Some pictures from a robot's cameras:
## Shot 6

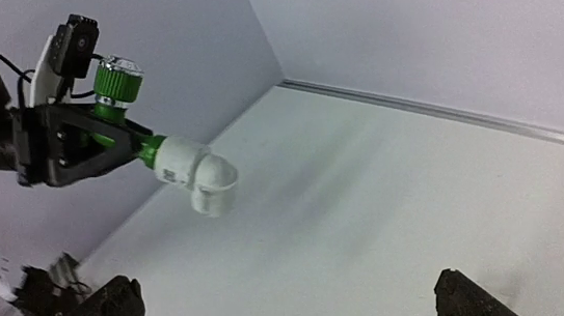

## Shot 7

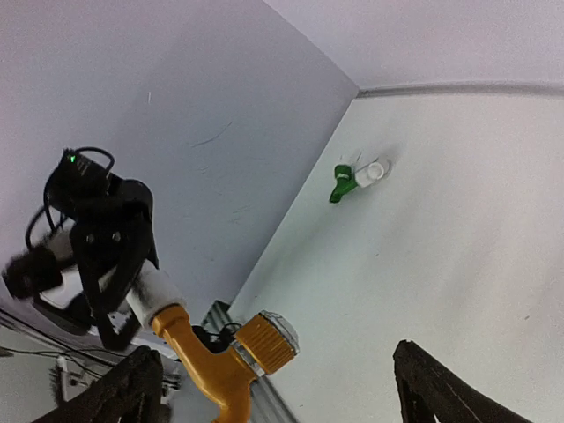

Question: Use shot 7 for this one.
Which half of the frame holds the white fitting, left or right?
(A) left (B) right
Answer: A

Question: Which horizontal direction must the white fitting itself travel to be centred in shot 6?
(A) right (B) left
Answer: A

